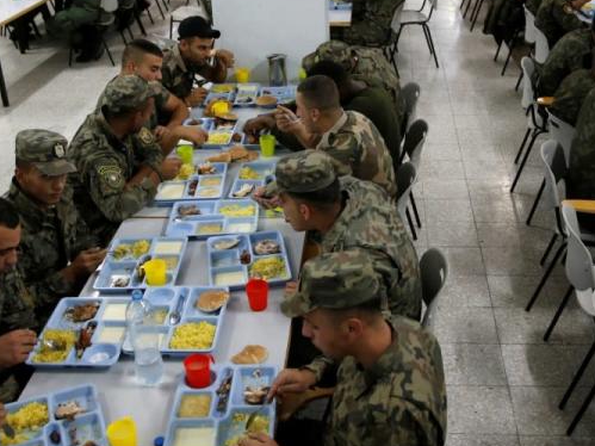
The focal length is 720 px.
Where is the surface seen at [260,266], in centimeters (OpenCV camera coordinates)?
(-18, 21, 362)

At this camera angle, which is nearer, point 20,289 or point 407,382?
point 407,382

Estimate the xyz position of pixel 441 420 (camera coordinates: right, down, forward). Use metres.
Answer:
(0.49, 0.66, 2.44)

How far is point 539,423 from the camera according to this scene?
13.0ft

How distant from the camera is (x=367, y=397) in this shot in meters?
2.42

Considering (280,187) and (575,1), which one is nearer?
(280,187)

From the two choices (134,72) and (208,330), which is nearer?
(208,330)

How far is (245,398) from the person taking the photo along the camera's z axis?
283cm

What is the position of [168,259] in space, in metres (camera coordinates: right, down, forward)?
(-0.65, 0.18, 3.71)

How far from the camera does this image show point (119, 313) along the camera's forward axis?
3345mm

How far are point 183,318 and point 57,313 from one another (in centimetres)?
58

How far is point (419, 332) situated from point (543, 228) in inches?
137

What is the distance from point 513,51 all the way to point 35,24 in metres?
6.91

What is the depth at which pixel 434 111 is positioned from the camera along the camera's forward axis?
25.6ft

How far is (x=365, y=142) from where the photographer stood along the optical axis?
13.5 ft

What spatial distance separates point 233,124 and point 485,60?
505cm

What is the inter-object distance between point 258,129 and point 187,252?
1.41m

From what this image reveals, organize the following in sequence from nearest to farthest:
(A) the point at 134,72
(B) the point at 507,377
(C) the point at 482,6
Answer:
(B) the point at 507,377 < (A) the point at 134,72 < (C) the point at 482,6

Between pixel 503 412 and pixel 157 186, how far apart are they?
2.39 meters

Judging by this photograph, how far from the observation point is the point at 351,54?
5660 mm

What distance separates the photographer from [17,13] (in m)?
8.15

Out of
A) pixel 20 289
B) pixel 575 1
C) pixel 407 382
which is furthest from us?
pixel 575 1

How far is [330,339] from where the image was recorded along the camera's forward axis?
2.49m
